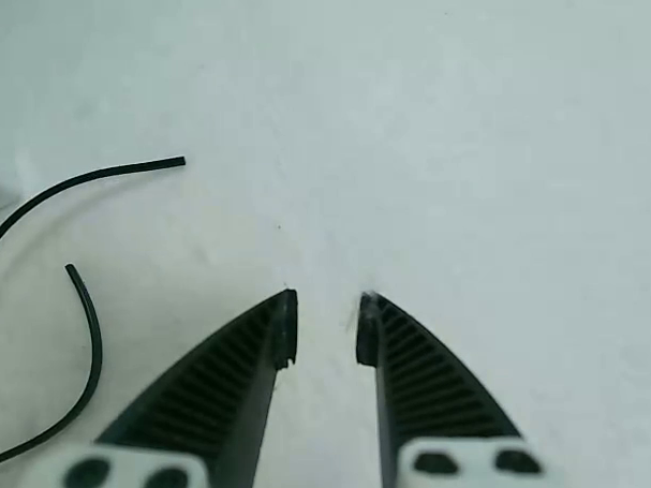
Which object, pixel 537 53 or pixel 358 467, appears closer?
pixel 358 467

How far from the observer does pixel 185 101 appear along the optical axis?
23.9 centimetres

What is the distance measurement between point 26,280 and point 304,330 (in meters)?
0.133

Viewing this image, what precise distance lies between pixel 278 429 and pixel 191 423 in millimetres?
121

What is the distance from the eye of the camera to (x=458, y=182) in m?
0.214

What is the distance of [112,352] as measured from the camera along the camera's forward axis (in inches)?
8.46

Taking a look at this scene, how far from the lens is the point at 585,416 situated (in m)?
0.187

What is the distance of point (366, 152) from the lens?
0.729ft

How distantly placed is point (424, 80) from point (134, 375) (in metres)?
0.186

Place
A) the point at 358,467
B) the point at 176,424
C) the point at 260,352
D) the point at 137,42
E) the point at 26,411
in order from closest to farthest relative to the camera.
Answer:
the point at 176,424, the point at 260,352, the point at 358,467, the point at 26,411, the point at 137,42

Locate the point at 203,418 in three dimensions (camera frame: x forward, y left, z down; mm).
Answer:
(88, 22, 32)

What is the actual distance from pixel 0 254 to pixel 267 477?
0.532ft

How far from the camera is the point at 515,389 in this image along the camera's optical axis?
0.192 meters

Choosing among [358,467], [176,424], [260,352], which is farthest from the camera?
[358,467]

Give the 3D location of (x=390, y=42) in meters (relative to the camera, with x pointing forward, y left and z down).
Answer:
(0.234, -0.031, -0.097)

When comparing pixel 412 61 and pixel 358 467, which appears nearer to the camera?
pixel 358 467

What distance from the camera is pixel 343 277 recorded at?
8.28 inches

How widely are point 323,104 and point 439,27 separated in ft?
0.219

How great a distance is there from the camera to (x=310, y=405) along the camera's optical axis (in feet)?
0.655

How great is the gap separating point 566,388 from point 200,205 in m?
0.175

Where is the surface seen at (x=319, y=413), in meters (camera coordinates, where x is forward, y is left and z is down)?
(0.199, 0.003, 0.070)

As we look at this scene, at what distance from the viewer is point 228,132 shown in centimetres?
23.3

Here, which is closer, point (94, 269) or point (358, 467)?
point (358, 467)
